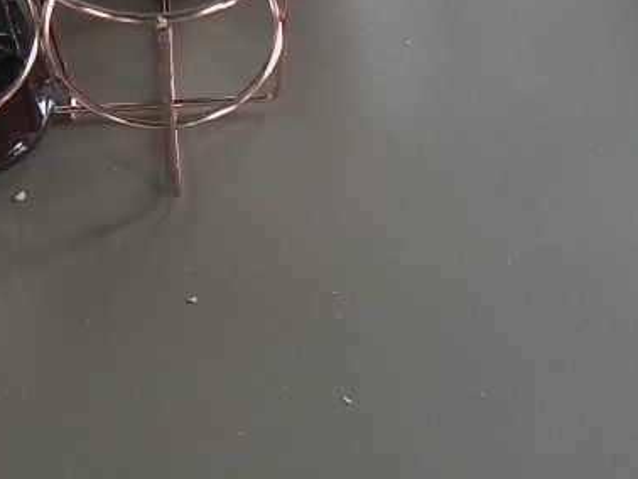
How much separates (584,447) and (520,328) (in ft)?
0.159

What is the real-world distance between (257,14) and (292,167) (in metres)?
0.081

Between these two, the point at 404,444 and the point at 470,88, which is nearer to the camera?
the point at 404,444

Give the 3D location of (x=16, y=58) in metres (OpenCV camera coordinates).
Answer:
(-0.104, -0.062, 0.263)

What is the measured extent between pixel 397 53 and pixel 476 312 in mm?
125

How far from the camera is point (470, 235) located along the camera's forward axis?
1.076 feet

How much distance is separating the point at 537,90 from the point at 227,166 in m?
0.147

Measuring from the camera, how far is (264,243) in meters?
0.315

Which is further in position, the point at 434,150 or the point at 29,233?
the point at 434,150

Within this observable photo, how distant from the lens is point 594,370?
1.027 feet

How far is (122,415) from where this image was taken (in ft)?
0.928

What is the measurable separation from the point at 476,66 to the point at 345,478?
0.627 feet

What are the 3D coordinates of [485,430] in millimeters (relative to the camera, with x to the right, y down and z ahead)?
(61, 70, 298)

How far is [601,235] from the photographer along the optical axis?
33.6 centimetres

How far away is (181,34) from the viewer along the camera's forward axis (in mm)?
347

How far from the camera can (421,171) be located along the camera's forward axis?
0.336 metres

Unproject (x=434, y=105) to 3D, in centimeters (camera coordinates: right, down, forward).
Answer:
(5.1, -6.0, 35.0)

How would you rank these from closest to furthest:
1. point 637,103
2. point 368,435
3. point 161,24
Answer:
point 161,24
point 368,435
point 637,103

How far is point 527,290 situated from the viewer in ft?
1.057

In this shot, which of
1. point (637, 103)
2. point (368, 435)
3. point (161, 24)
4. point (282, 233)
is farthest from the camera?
point (637, 103)

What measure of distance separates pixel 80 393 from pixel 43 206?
0.252ft

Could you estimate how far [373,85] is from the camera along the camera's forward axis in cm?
35.0

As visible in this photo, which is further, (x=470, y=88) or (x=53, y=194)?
(x=470, y=88)
